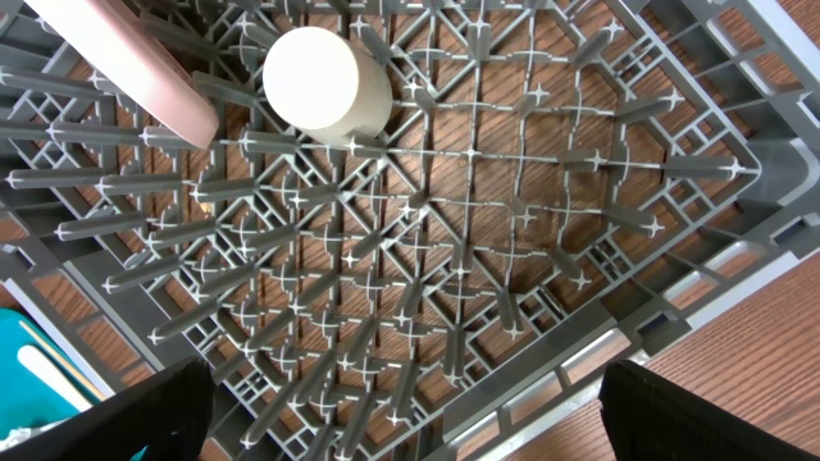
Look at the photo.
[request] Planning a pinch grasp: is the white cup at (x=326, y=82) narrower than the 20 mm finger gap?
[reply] no
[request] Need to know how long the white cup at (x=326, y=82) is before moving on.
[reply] 93 mm
